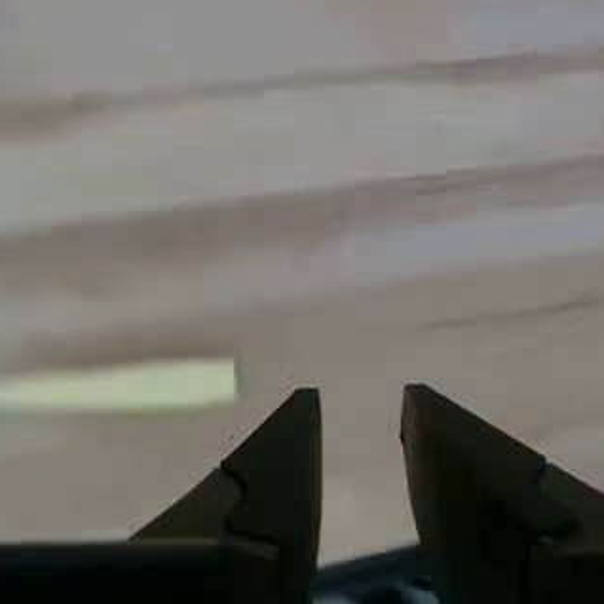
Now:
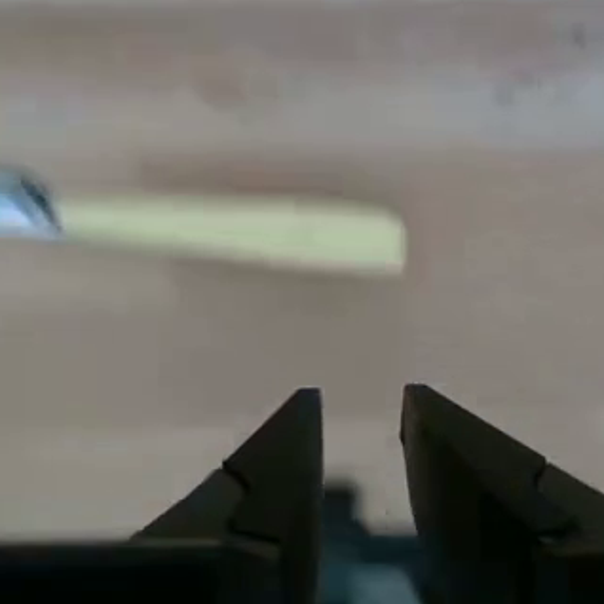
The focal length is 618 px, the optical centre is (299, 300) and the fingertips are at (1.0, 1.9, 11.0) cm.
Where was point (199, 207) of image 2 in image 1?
[79, 374]
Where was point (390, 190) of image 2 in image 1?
[223, 340]
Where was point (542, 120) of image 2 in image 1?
[321, 274]
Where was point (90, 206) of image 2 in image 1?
out of view
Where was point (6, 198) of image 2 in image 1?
out of view
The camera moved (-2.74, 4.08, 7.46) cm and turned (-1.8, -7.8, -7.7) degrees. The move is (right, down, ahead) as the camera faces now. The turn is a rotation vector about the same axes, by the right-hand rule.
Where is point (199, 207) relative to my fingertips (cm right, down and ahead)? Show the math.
Match in image 1: (79, 374)
Lens distortion: small
With the camera's turn undone = (79, 374) rotated by (1.8, 7.8, 7.7) degrees = (164, 329)
Parallax in y = 329 - 207 = 122 px
Pixels from centre = 329 - 300 = 29 px
Depth = (focal length · move down - pixels from centre · move ahead) / parallax = (618 · 4.08 - 29 · 7.46) / 122 = (2521.44 - 216.34) / 122 = 2305.1 / 122 = 18.9 cm
Right of the camera = (x - centre x) · depth / focal length = (199 - 299) · 18.9 / 618 = -3.1 cm
Down from the camera = (y - centre y) · depth / focal length = (207 - 300) · 18.9 / 618 = -2.8 cm
From the fingertips = (right, down, depth) - fingertips = (-3.1, -2.8, 18.9) - (1.0, 1.9, 11.0) = (-4.1, -4.7, 7.9) cm
Is that point where the fingertips would close? no
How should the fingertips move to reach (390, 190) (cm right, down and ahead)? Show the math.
Match in image 1: (223, 340)
Lens distortion: small
With the camera's turn undone = (223, 340) rotated by (1.8, 7.8, 7.7) degrees = (304, 316)
Parallax in y = 316 - 190 = 126 px
Pixels from centre = 316 - 300 = 16 px
Depth = (focal length · move down - pixels from centre · move ahead) / parallax = (618 · 4.08 - 16 · 7.46) / 126 = (2521.44 - 119.36) / 126 = 2402.08 / 126 = 19.1 cm
Right of the camera = (x - centre x) · depth / focal length = (390 - 299) · 19.1 / 618 = 2.8 cm
Down from the camera = (y - centre y) · depth / focal length = (190 - 300) · 19.1 / 618 = -3.4 cm
From the fingertips = (right, down, depth) - fingertips = (2.8, -3.4, 19.1) - (1.0, 1.9, 11.0) = (1.8, -5.3, 8.1) cm
Is that point where the fingertips would close? no
